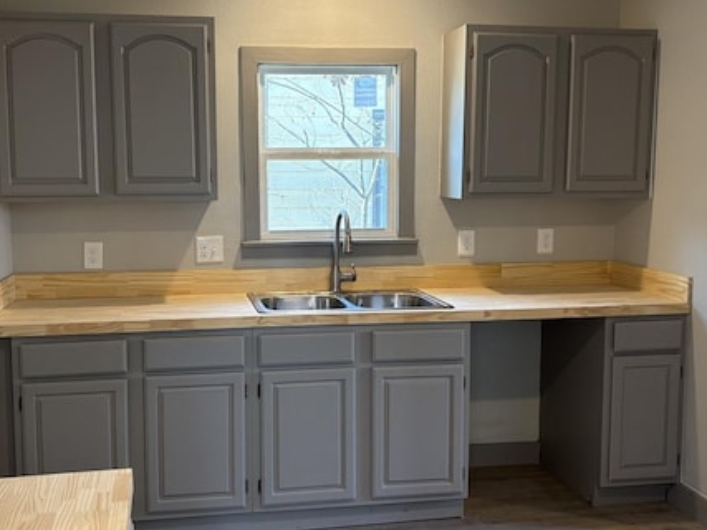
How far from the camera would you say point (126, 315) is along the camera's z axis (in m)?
2.83

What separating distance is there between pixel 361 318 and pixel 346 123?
1.02 m

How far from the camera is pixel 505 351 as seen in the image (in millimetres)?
3738

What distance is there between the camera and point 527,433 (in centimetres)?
382

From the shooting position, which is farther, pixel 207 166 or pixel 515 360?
pixel 515 360

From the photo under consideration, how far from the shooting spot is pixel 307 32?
3331 millimetres

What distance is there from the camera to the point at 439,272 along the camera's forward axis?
11.8 feet

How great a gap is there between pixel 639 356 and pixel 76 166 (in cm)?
242

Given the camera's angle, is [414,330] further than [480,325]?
No

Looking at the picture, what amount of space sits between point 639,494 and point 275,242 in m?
1.92

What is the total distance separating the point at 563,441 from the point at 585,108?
4.97 ft

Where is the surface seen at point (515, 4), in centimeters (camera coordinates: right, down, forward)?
(75, -121, 353)

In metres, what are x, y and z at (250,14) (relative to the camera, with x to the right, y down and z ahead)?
(-0.45, -1.10, 3.26)

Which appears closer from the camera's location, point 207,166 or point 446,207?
point 207,166

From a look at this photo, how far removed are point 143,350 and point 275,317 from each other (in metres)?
0.51

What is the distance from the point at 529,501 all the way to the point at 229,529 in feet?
4.36

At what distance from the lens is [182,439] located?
284cm

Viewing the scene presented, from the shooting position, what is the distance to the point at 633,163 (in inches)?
134

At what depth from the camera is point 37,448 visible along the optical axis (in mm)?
2740

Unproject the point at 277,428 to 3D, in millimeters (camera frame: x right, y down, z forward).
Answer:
(-297, 630, 2916)

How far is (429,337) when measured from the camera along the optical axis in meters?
3.01
